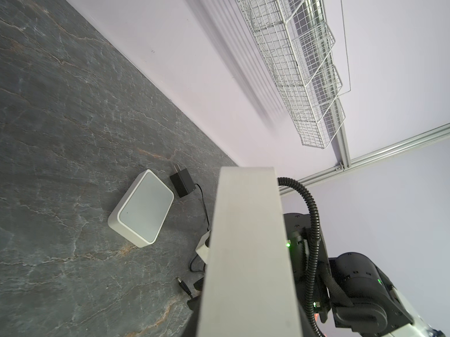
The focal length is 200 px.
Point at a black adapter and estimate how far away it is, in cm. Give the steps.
Location: (182, 179)
Edge pixels: (177, 172), (188, 193)
Size in pixels = √((188 - 177)² + (193 - 172)²) = 24 px
Actual size ≈ 4.8 cm
Distance from the camera = focal length · actual size / size in pixels = 200 · 4.8 / 24 = 40.0 cm
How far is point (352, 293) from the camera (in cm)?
23.5
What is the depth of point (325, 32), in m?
0.430
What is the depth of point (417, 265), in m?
0.682
